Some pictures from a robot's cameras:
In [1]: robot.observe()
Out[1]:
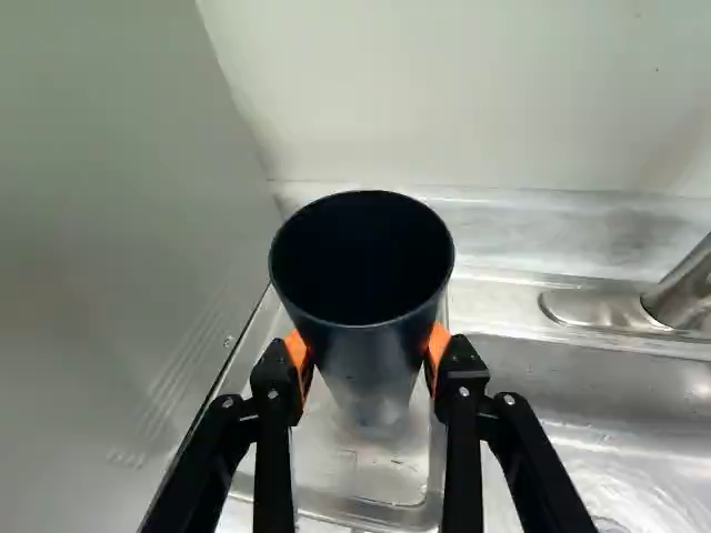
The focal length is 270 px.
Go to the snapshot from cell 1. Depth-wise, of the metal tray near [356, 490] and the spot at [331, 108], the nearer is the metal tray near [356, 490].
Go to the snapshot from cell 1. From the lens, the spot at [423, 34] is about 246 mm away.
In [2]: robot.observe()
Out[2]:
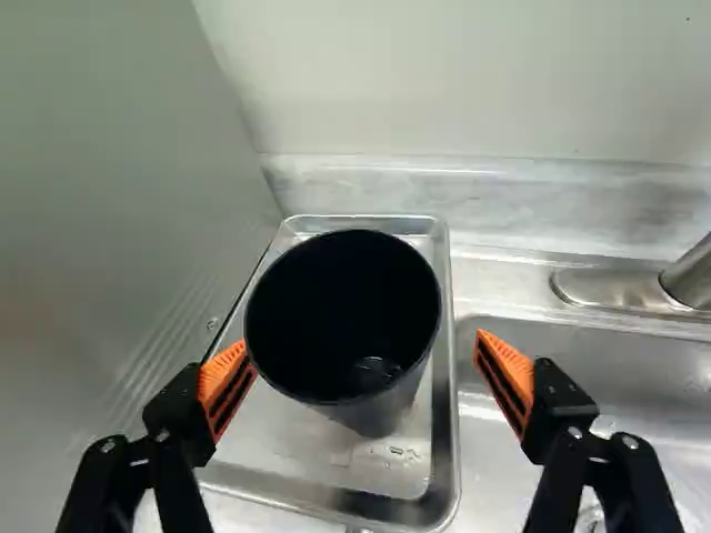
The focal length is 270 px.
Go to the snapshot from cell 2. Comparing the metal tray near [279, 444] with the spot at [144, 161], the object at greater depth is the metal tray near [279, 444].
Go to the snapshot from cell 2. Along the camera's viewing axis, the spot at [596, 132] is 274 mm out.
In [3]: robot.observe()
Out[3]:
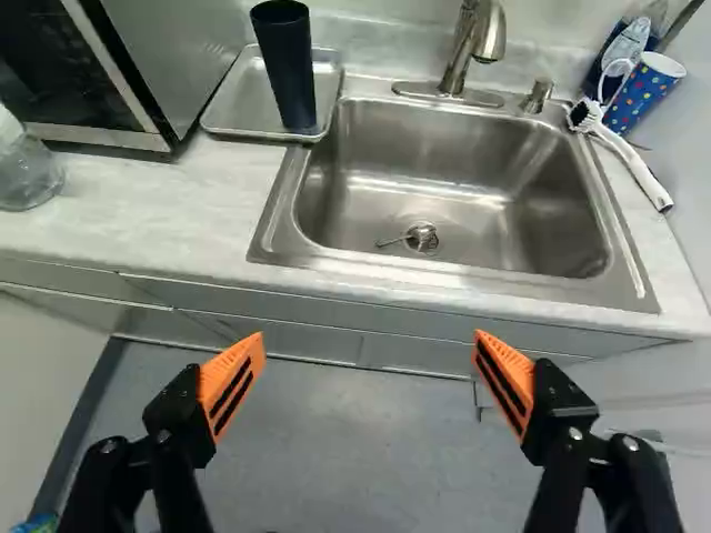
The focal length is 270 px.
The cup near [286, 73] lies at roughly 425 mm from the camera.
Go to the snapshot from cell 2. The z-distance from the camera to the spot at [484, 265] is 335 mm.
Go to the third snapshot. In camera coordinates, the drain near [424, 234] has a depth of 686 mm.
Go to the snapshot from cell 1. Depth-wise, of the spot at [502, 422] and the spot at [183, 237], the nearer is the spot at [502, 422].
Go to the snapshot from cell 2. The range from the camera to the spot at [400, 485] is 198 mm.
